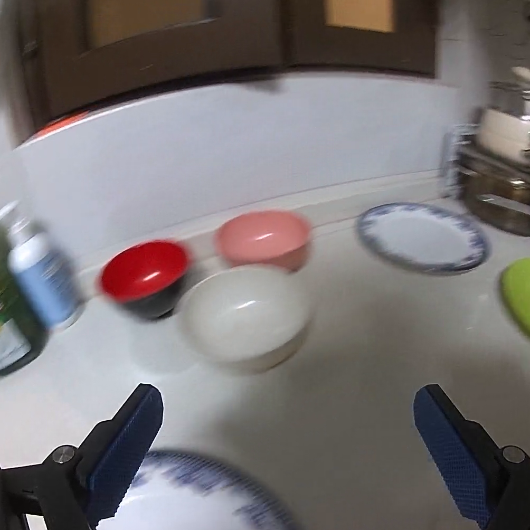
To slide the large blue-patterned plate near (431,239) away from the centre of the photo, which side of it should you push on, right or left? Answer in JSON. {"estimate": "left"}
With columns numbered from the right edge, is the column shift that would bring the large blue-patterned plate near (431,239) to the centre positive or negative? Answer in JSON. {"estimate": "positive"}
